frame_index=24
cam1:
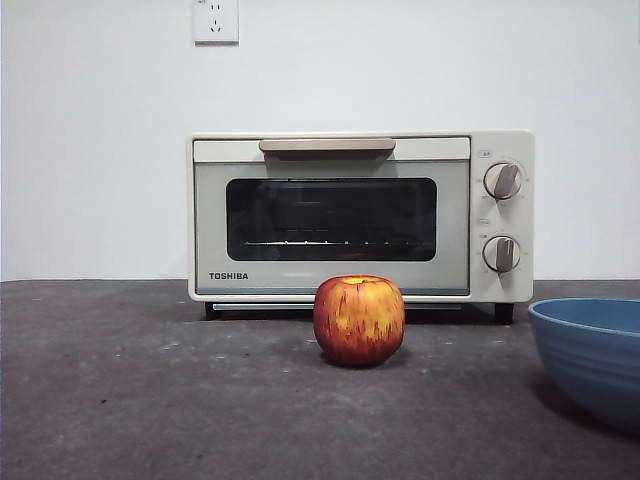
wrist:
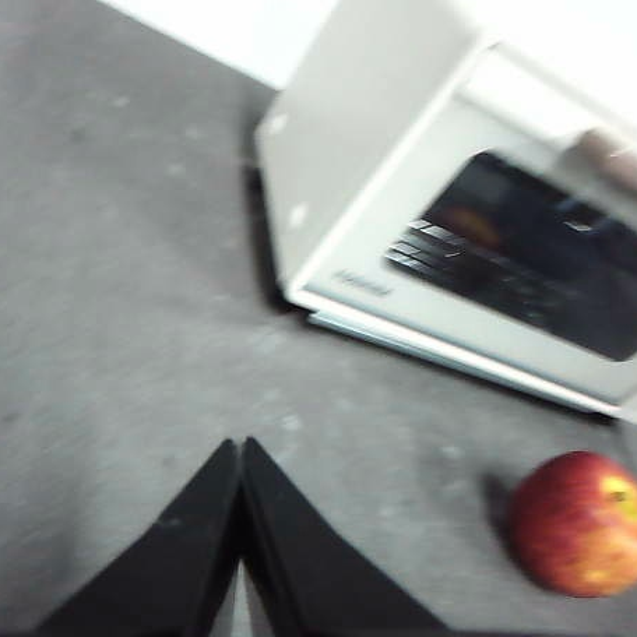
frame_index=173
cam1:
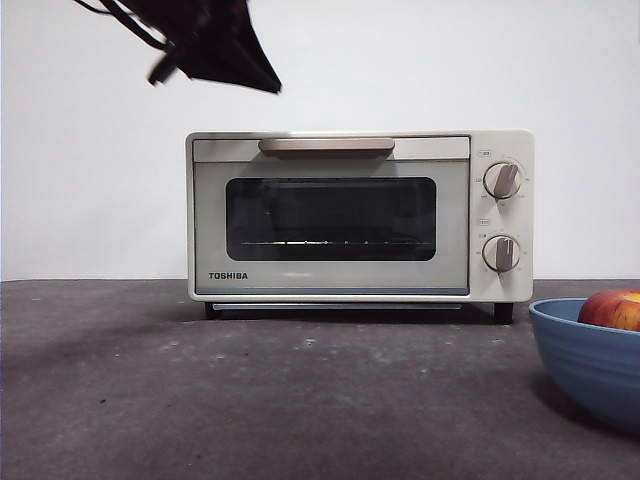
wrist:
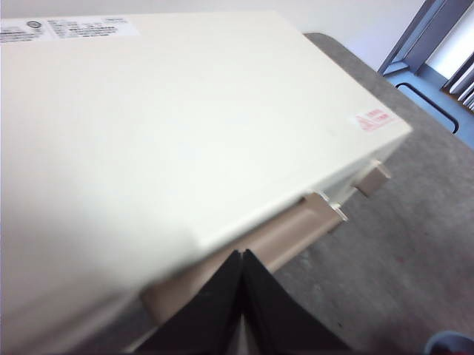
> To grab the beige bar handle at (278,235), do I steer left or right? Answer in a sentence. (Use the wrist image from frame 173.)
Relative to my fingers, the beige bar handle at (278,235) is on my right.
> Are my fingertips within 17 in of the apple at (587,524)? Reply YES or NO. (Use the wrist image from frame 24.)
YES
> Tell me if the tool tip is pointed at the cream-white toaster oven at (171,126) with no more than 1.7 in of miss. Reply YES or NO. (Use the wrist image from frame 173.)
NO
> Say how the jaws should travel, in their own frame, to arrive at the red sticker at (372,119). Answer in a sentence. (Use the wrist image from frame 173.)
Along the gripper's own axes, the red sticker at (372,119) is offset from the fingertips by 4.4 in to the right, 0.6 in up and 7.5 in forward.
